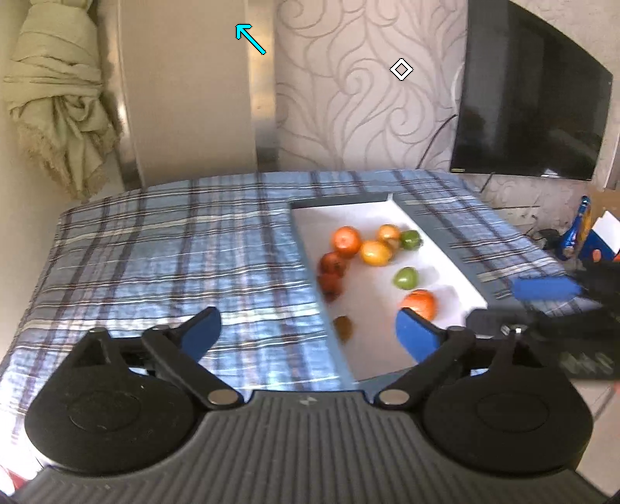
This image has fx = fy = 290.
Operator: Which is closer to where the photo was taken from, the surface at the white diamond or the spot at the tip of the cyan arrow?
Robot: the spot at the tip of the cyan arrow
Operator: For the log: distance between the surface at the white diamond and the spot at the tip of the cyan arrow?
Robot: 40 cm
